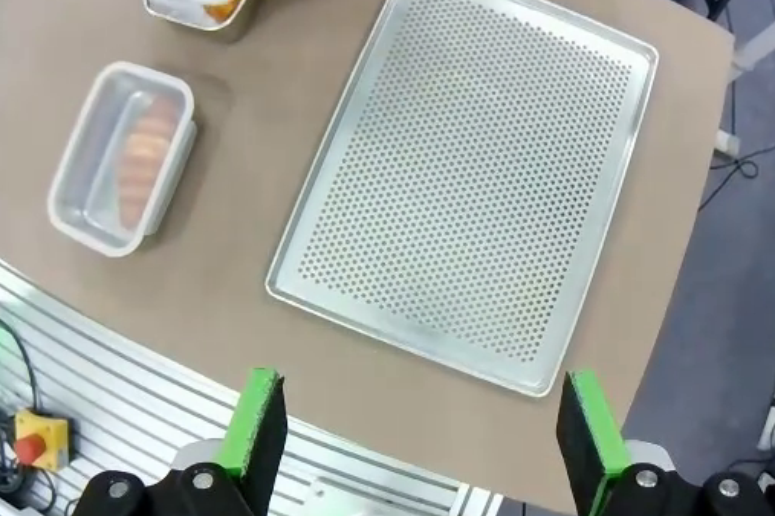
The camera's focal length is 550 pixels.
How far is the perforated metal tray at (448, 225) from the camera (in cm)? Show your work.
True span ≈ 30.9 cm
Edge pixels: (331, 120), (607, 225)
Span in pixels = √((607 - 331)² + (225 - 120)²) = 295 px
Distance from the camera = focal length × true span / span in pixels = 550 × 30.9 / 295 = 57.6 cm
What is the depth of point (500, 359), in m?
0.54
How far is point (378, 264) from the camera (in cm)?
55.4
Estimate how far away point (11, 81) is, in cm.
57.1
